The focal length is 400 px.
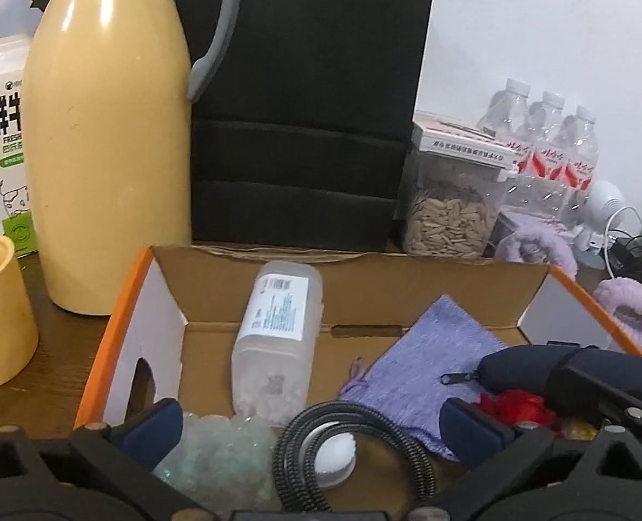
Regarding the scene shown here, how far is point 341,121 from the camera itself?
378mm

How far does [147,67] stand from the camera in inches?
8.97

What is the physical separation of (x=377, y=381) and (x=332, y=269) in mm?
82

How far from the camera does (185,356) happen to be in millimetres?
257

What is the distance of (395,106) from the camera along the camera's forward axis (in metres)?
0.368

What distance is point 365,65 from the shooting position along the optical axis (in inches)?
13.85

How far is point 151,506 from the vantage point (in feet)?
0.188

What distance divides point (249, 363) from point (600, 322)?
0.256 meters

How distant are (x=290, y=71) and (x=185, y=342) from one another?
26.4cm

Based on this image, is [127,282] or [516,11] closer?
[127,282]

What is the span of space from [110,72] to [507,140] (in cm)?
43.9

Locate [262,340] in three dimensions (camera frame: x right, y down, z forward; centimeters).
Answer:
(-2.9, 3.9, 19.4)

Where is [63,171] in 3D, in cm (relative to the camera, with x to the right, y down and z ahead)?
(-17.3, -6.5, 22.9)

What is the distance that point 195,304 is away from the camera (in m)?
0.274

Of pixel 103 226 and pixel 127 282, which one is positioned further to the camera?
pixel 103 226

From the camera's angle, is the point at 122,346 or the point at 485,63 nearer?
the point at 122,346

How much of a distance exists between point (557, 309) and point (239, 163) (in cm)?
32.6

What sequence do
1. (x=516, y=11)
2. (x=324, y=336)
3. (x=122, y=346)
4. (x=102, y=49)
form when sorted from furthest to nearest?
(x=516, y=11) > (x=324, y=336) > (x=102, y=49) > (x=122, y=346)

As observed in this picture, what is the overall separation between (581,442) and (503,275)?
0.246 meters

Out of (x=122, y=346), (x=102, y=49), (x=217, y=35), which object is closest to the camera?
(x=122, y=346)

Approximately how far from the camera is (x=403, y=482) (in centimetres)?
19.5

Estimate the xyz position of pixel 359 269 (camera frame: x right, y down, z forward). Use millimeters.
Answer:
(27, 6, 283)

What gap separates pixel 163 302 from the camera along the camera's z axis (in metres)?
0.245
